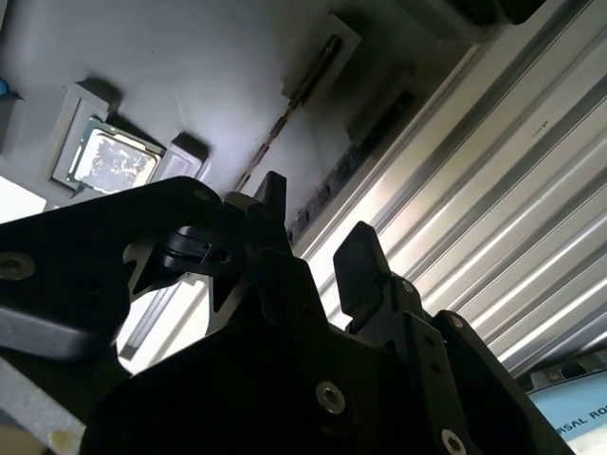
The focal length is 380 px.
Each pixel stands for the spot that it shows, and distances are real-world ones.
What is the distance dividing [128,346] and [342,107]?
21.8 cm

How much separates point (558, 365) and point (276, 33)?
281 mm

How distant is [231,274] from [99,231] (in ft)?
0.12

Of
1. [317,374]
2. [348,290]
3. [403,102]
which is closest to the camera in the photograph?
[317,374]

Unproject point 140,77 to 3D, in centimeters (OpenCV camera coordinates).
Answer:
(-7.4, -6.9, 17.0)

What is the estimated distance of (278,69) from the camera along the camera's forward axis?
16.8cm

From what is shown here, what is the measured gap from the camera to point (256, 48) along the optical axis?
6.45 inches

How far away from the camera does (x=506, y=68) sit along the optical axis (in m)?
0.17

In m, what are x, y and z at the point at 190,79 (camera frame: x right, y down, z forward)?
(-0.051, -0.068, 0.170)

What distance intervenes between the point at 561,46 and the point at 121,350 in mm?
314

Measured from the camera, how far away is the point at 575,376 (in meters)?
0.24

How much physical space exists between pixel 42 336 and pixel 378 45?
16.1cm

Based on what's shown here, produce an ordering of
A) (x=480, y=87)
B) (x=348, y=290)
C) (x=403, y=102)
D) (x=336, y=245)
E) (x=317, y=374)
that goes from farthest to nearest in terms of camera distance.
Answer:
(x=336, y=245) → (x=480, y=87) → (x=403, y=102) → (x=348, y=290) → (x=317, y=374)

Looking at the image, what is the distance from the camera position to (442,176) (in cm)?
20.0

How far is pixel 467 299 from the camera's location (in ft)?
0.79

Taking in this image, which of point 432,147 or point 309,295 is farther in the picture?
point 432,147

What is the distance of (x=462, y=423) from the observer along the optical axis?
69mm

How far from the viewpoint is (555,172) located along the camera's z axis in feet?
0.65

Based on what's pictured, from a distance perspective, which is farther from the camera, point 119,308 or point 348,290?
point 348,290

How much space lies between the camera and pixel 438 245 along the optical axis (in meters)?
0.22

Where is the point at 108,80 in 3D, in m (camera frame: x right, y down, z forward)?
(-0.089, -0.068, 0.171)

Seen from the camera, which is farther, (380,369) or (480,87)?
(480,87)

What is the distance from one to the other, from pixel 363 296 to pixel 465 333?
33mm
